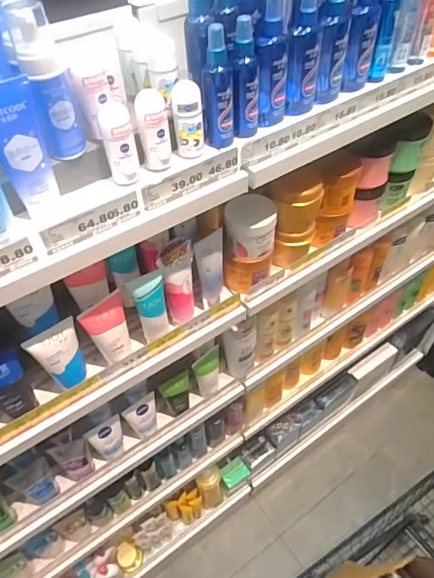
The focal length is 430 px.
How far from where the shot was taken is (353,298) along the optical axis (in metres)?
1.254

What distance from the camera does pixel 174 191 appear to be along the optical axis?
554 mm

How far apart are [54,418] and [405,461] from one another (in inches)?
74.80

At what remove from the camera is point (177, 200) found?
0.570m

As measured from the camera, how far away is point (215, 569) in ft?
5.503

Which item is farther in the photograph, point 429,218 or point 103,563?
point 103,563

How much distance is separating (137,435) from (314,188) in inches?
25.95

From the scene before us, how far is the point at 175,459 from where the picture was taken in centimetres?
124.9

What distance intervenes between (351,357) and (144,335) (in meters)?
1.050

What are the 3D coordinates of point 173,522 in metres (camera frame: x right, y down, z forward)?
(-0.155, 0.825, 1.541)

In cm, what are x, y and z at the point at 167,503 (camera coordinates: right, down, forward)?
(-17.2, 74.1, 149.9)

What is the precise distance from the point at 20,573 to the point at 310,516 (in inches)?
42.88

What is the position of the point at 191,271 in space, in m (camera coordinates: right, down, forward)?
(-0.045, -0.031, 0.740)

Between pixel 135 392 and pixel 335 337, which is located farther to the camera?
pixel 335 337

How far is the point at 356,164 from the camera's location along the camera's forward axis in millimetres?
815

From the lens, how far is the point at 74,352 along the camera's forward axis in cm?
66.8

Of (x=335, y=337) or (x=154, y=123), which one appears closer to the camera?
(x=154, y=123)

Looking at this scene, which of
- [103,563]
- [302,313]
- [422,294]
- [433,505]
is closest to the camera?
[302,313]

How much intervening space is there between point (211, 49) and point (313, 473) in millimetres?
1772

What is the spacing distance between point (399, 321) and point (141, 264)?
1.293m

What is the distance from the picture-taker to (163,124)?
1.838ft

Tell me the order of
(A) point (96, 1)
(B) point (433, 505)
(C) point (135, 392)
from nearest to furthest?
(A) point (96, 1)
(C) point (135, 392)
(B) point (433, 505)

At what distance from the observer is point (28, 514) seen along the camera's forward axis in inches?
35.84
